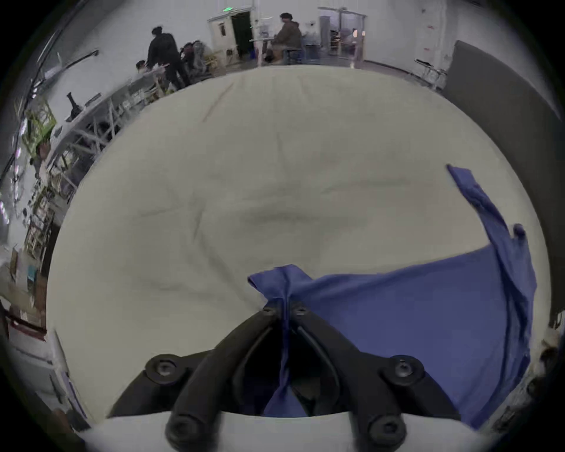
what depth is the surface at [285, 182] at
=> Around 181 mm.
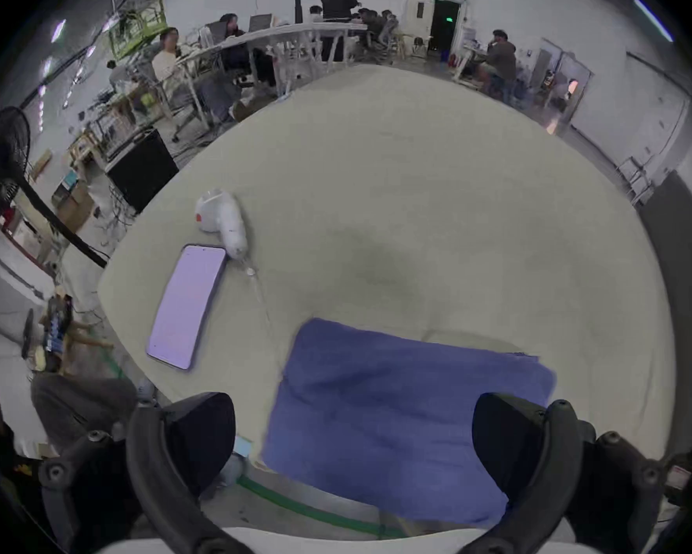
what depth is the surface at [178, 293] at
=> Around 242 mm.
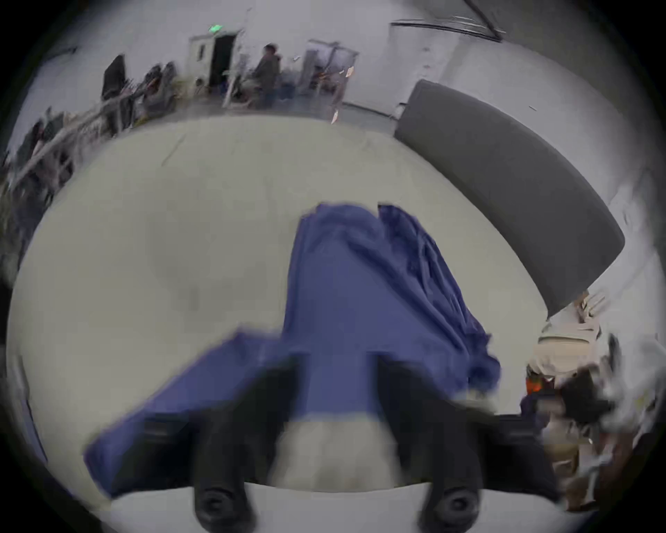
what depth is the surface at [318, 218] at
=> Around 378 mm.
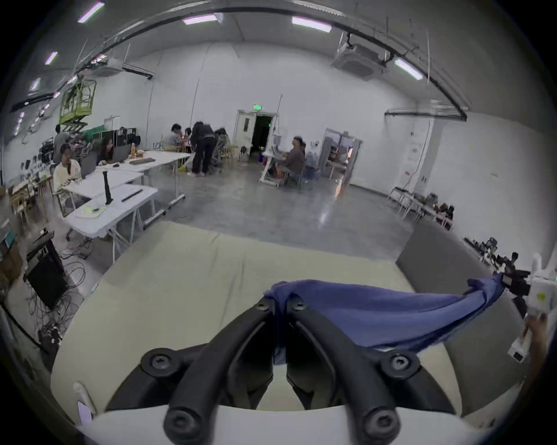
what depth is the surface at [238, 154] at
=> Around 6007 mm.
